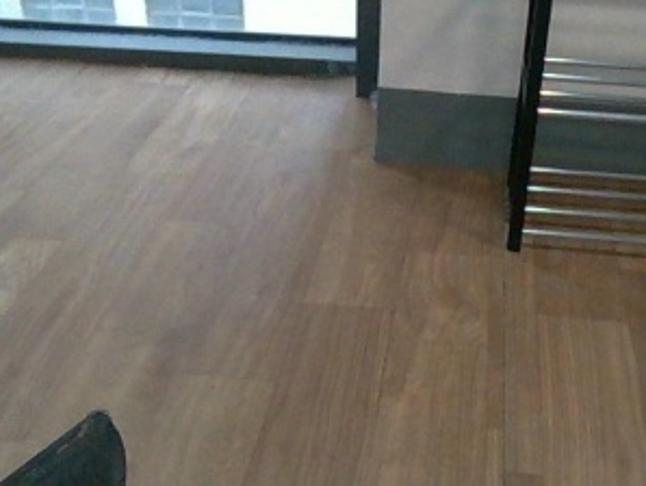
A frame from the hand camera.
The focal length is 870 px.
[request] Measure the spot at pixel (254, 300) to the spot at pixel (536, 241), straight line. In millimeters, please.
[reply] 368 mm
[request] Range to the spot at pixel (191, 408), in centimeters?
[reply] 84.4 cm
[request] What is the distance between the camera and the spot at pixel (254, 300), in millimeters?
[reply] 1001 mm
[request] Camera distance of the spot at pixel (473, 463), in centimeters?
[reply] 77.2 cm
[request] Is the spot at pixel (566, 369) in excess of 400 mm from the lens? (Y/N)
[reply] Y
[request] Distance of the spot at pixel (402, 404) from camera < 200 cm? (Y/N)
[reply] Y
